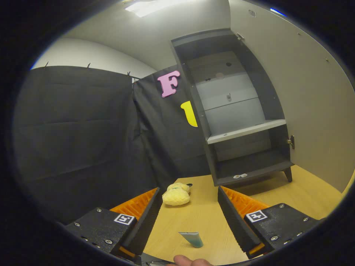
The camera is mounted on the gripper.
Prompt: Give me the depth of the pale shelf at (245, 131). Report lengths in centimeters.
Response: 37.4 cm.

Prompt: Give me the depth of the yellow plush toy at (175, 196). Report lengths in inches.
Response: 18.1 in.

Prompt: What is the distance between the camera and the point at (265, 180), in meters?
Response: 0.445 m.

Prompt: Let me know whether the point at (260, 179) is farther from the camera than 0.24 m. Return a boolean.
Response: True

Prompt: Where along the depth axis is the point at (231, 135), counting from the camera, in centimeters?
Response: 39.0 cm.

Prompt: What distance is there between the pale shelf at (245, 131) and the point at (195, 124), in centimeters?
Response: 62.3 cm.

